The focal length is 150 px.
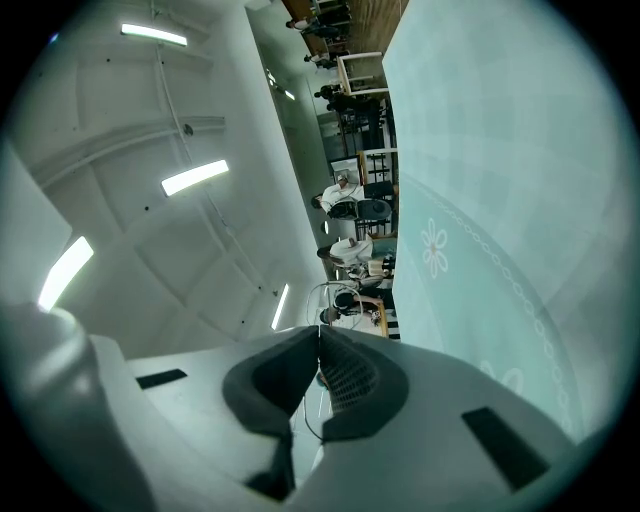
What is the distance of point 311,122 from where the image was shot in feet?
16.007

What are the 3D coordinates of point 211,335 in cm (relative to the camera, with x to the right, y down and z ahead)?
(-209.6, 160.3, 238.2)

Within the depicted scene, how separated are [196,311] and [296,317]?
2760 mm

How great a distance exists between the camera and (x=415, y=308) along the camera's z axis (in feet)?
1.657

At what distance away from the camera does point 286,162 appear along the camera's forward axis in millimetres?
2967

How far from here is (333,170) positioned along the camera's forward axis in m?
2.224

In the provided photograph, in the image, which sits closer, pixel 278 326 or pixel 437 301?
pixel 437 301

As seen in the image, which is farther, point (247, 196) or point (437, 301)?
point (247, 196)

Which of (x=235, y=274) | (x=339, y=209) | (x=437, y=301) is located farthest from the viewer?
(x=235, y=274)

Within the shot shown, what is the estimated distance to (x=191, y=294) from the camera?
2.199 m

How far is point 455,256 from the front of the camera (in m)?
0.248

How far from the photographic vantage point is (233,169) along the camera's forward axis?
3110 millimetres

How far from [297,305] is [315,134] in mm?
6531

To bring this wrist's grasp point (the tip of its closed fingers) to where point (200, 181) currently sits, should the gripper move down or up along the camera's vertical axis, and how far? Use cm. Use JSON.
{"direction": "up", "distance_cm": 103.6}

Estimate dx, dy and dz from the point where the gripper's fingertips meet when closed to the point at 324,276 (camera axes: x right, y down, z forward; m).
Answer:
(0.213, 0.726, 5.031)

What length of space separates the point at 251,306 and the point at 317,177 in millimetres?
5653

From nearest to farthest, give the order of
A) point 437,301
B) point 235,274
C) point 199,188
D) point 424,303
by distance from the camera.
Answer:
point 437,301
point 424,303
point 199,188
point 235,274

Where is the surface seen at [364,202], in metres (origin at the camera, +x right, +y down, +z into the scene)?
(0.585, -0.655, 1.821)

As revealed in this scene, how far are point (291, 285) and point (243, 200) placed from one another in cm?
317.7

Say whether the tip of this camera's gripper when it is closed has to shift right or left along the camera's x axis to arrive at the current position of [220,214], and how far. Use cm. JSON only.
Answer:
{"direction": "left", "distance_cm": 153.9}

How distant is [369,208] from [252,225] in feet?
10.445

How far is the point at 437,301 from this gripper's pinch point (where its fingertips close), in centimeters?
40.2

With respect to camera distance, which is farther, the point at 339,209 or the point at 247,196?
the point at 247,196

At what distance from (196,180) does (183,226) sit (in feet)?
3.529

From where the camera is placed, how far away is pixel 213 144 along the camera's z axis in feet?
7.890

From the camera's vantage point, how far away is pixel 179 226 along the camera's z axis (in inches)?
80.10

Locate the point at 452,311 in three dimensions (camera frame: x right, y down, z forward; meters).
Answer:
(0.295, 0.127, 0.256)
